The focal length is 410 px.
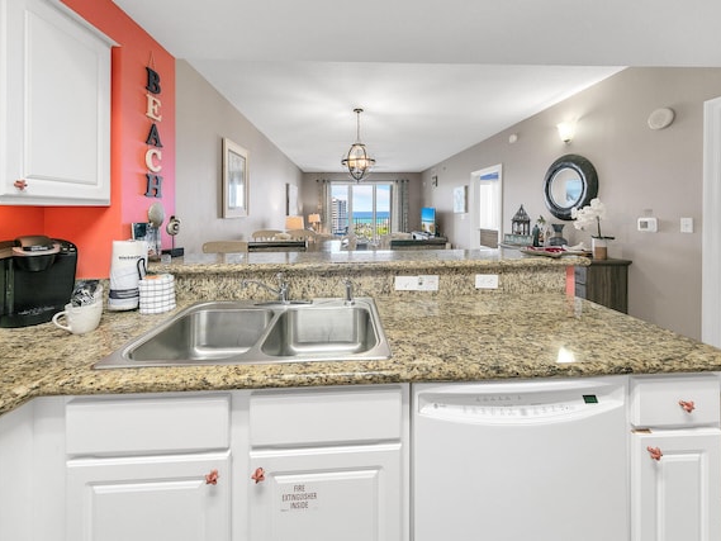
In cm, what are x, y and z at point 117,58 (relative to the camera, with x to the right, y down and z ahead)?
(-99, -86, 166)

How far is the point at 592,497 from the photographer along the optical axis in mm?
1028

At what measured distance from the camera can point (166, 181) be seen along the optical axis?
2.10 metres

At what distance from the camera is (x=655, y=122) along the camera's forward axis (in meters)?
3.03

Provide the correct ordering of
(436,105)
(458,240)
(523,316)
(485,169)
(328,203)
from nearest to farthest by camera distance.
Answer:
(523,316) < (436,105) < (485,169) < (458,240) < (328,203)

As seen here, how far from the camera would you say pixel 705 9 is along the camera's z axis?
1831 mm

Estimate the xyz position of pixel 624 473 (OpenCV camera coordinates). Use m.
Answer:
(0.67, 0.51, 1.04)

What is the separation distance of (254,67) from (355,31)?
5.23ft

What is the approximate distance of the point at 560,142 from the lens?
4.24 metres

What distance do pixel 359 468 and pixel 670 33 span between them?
249cm

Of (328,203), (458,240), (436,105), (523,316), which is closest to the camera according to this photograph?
(523,316)

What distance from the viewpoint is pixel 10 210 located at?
148 centimetres

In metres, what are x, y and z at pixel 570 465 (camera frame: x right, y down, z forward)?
(0.52, 0.49, 1.02)

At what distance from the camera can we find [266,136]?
19.2 feet

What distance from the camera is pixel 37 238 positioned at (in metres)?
1.38

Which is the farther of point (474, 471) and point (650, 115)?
point (650, 115)

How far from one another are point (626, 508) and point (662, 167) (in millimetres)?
2903

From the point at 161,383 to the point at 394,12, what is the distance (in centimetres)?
177

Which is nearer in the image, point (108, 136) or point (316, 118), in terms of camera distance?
point (108, 136)

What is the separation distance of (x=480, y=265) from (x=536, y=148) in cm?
352

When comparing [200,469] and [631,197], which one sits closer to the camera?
[200,469]

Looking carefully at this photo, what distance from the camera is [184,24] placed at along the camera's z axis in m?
1.87

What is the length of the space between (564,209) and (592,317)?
3.01 meters
